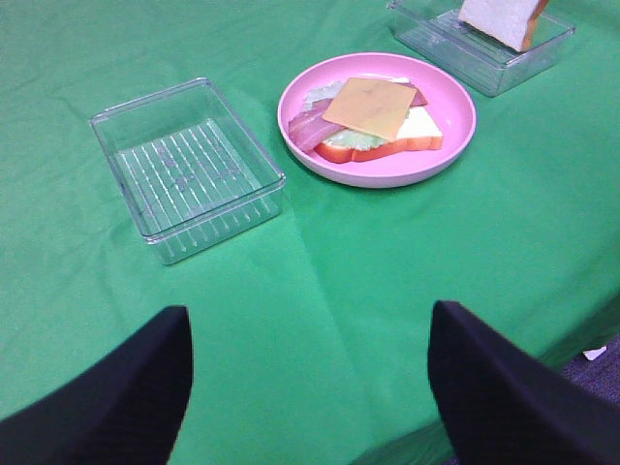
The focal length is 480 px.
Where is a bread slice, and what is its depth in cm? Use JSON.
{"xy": [509, 19], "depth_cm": 61.5}
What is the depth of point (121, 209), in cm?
47.3
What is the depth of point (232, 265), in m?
0.43
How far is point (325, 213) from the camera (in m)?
0.46
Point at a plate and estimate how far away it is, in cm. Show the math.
Location: (450, 107)
Edges: (278, 120), (476, 120)
Apparent size = 476 - 278 = 198 px
Actual size ≈ 20.7 cm
Distance = focal length * actual size / apparent size = 480 * 20.7 / 198 = 50.2 cm
